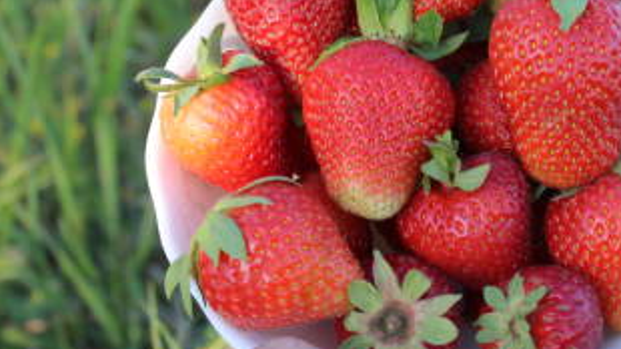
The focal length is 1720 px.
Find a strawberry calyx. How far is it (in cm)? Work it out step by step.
Location: (397, 21)
Opposite edges: (355, 5), (461, 43)
Apparent size = sqrt((461 - 355)^2 + (43 - 5)^2) = 113 px
True size ≈ 2.7 cm
Depth = focal length * true size / apparent size = 1720 * 2.7 / 113 = 41.1 cm
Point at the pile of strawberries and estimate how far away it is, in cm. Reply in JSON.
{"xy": [443, 113], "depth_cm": 40.2}
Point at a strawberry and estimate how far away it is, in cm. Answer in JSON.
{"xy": [569, 53], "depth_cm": 38.2}
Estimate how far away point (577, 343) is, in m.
0.387
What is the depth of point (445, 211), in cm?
39.8
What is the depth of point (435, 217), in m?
0.399
